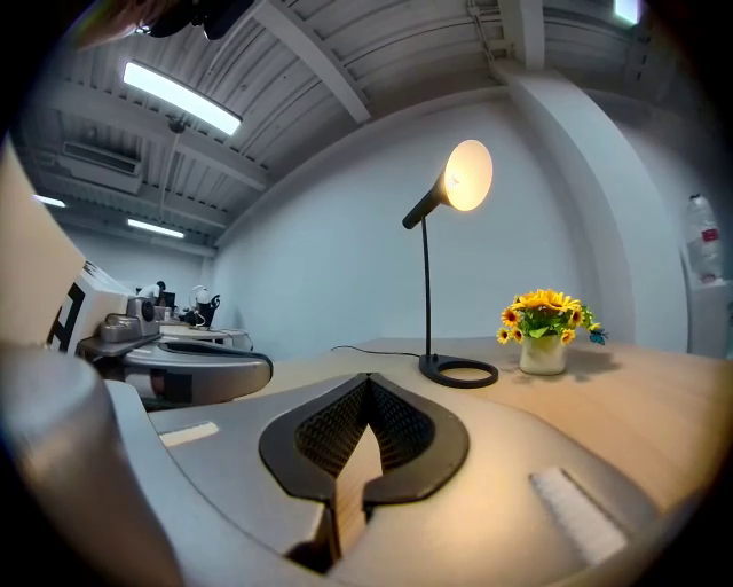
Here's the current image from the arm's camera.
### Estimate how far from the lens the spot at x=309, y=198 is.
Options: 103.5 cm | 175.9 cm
175.9 cm

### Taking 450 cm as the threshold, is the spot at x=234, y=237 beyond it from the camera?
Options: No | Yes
No

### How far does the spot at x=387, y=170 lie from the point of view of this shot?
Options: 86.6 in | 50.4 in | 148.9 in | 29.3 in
50.4 in

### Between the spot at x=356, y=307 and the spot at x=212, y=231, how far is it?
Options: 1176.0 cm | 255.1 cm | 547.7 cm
547.7 cm

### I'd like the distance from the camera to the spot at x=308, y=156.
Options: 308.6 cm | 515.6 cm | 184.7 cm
184.7 cm

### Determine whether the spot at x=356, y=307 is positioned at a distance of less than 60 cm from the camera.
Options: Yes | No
No

